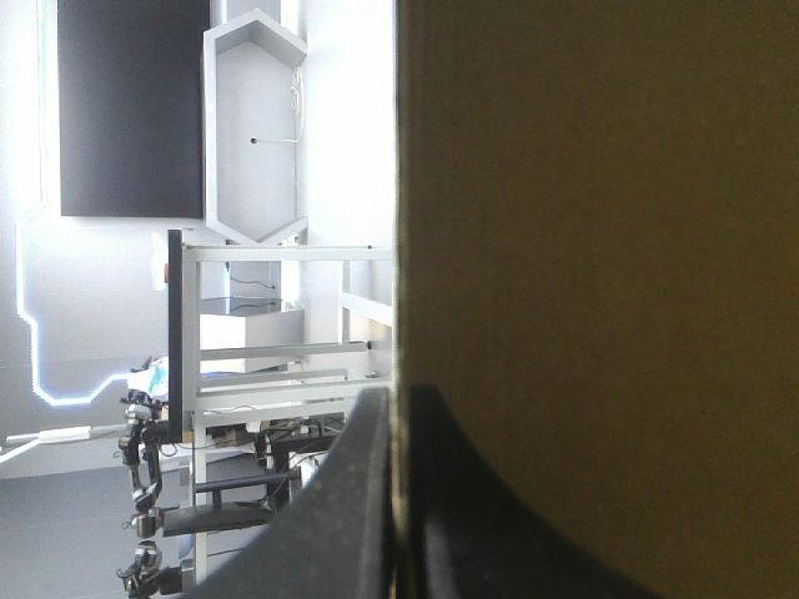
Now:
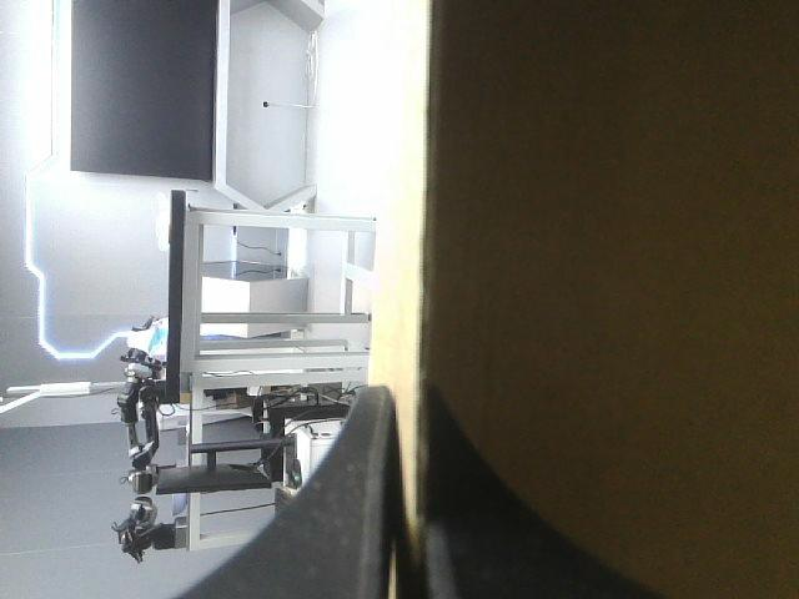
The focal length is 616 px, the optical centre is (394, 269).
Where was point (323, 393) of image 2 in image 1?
[326, 424]
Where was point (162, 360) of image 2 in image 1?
[163, 399]
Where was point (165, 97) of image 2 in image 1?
[153, 139]
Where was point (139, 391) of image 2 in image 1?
[140, 432]
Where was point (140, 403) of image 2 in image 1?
[142, 445]
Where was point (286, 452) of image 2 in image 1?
[291, 486]
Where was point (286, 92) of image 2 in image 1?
[273, 128]
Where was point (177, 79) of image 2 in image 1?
[165, 120]
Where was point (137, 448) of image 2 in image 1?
[141, 491]
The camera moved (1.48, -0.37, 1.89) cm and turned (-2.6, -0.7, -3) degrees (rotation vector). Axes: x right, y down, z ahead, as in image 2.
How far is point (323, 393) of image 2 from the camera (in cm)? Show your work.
In image 1: (326, 424)
Lens distortion: small
With the camera's turn undone = (326, 424) rotated by (2.6, 0.7, 3) degrees = (327, 391)
Disparity in x = 327 − 323 = 4 px, too small to triangulate
Depth by eye ≈ 294.9 cm
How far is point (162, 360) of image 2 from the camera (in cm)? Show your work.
In image 1: (163, 399)
Lens distortion: small
With the camera's turn undone = (163, 399) rotated by (2.6, 0.7, 3) degrees = (168, 358)
Disparity in x = 168 − 162 = 6 px, too small to triangulate
Depth by eye ≈ 240.7 cm
